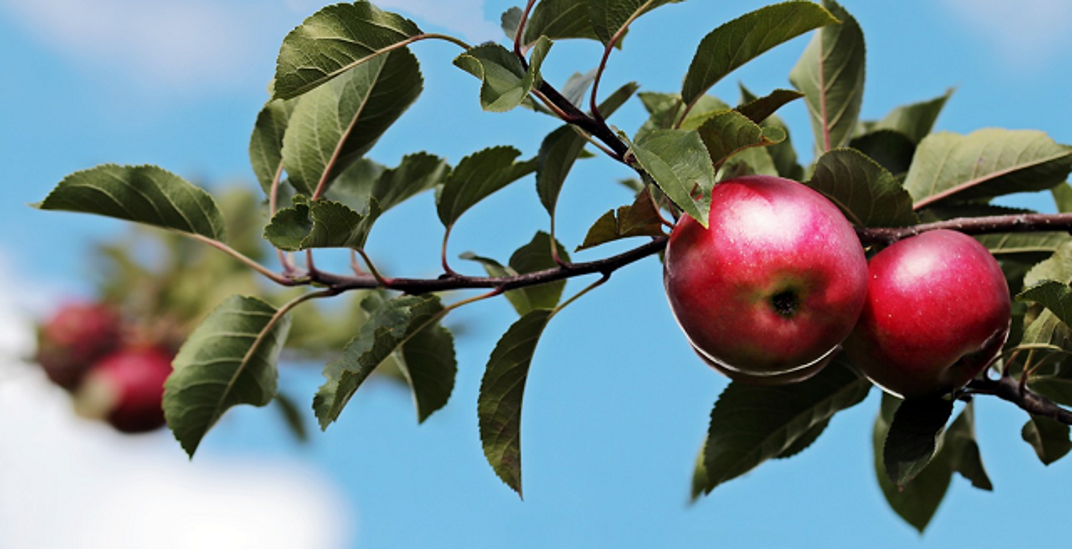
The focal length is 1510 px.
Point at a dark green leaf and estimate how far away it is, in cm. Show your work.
Position in the image: (139, 198)
Edges: (52, 189), (221, 215)
Size in pixels = √((221 − 52)² + (215 − 189)²) = 171 px
Physical size ≈ 7.1 cm
Distance = focal length × physical size / size in pixels = 1510 × 7.1 / 171 = 62.7 cm
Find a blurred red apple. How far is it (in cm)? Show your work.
Position in the image: (930, 315)
Edges: (883, 387), (979, 243)
Size in pixels = √((979 − 883)² + (387 − 243)²) = 173 px
Physical size ≈ 6.2 cm
Distance = focal length × physical size / size in pixels = 1510 × 6.2 / 173 = 54.1 cm
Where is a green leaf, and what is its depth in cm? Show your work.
Position in the image: (508, 395)
Edges: (496, 474), (521, 317)
Size in pixels = √((521 − 496)² + (474 − 317)²) = 159 px
Physical size ≈ 6.3 cm
Distance = focal length × physical size / size in pixels = 1510 × 6.3 / 159 = 59.8 cm
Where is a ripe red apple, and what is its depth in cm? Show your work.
Position in the image: (766, 280)
Edges: (762, 176), (769, 382)
Size in pixels = √((769 − 762)² + (382 − 176)²) = 206 px
Physical size ≈ 7.1 cm
Distance = focal length × physical size / size in pixels = 1510 × 7.1 / 206 = 52.0 cm
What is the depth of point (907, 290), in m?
0.538
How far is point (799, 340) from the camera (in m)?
0.525
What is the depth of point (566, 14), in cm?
53.1
